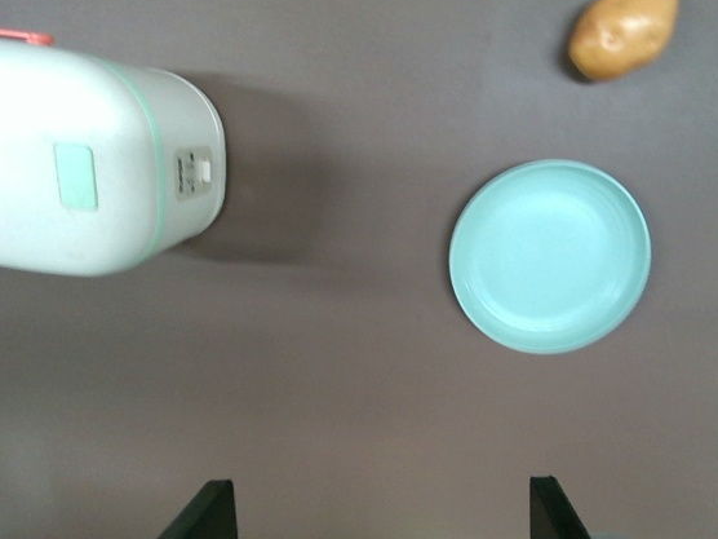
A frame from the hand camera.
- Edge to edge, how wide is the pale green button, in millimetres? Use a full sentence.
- Width-wise, the pale green button comes in at 25 mm.
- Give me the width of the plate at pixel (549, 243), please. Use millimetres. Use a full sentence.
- From the image, the width of the plate at pixel (549, 243) is estimated at 198 mm.
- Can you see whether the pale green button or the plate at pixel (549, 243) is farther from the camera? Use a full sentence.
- Between the pale green button and the plate at pixel (549, 243), the greater distance from the camera belongs to the plate.
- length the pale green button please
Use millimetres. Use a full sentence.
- Judging from the image, the pale green button is about 44 mm long.
